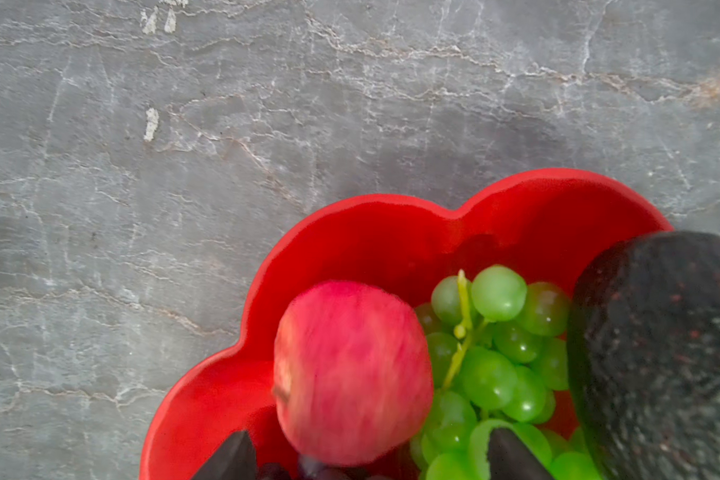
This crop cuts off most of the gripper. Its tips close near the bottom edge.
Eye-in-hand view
I need to know which of the small red-pink round fruit and the blackish avocado located at (700, 388) is closer to the gripper fingertips. Answer in JSON. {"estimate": "small red-pink round fruit"}
